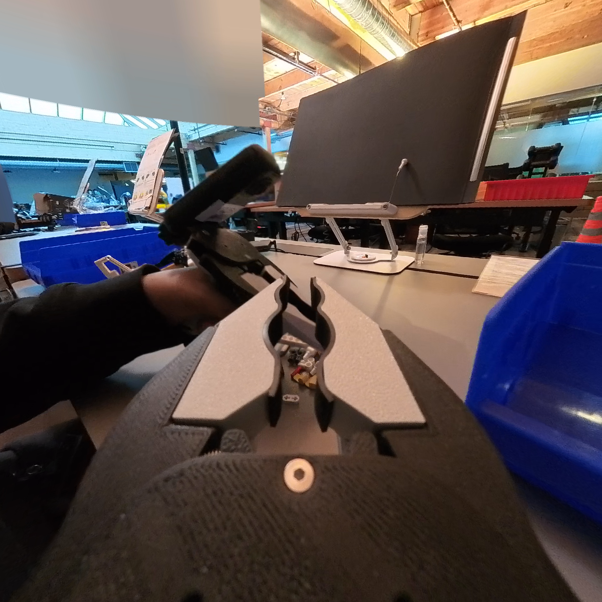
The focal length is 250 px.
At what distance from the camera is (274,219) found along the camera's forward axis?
2.589 metres

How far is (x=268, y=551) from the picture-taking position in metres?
0.041

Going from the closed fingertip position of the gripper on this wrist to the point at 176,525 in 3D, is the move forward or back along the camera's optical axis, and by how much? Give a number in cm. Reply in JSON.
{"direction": "back", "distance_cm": 10.9}

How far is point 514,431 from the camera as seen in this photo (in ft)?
0.448

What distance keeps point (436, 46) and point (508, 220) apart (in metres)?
1.492

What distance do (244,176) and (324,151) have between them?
0.484m

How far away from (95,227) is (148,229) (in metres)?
1.250

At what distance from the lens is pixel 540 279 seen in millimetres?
229

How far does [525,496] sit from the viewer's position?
15.0 cm

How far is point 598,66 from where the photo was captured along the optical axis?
13.200 feet

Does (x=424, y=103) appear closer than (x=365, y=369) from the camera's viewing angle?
No

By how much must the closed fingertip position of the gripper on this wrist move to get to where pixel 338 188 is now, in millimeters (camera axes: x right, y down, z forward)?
(82, -235, 408)

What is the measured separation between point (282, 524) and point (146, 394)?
1.93 inches

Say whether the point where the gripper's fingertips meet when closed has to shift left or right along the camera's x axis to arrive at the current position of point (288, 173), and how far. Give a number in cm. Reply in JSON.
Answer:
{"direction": "left", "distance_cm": 3.4}

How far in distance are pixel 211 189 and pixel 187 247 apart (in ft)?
0.168

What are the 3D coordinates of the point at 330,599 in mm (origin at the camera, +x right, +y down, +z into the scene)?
(4, 43, 37)

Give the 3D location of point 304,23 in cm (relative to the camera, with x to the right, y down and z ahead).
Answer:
(4.6, -328.9, 299.2)

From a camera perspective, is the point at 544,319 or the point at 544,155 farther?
the point at 544,155

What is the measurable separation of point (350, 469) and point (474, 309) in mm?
405

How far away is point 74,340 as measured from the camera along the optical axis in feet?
0.740

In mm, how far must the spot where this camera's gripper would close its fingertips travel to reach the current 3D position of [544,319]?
324

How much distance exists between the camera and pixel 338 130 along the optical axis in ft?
1.877

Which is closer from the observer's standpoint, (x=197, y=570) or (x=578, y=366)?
(x=197, y=570)

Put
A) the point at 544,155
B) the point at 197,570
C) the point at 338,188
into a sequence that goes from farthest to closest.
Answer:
1. the point at 544,155
2. the point at 338,188
3. the point at 197,570

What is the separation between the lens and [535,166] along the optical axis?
166.0 centimetres

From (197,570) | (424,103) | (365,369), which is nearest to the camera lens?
(197,570)

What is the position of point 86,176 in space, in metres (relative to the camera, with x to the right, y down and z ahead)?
(-1.776, -1.029, 2.091)
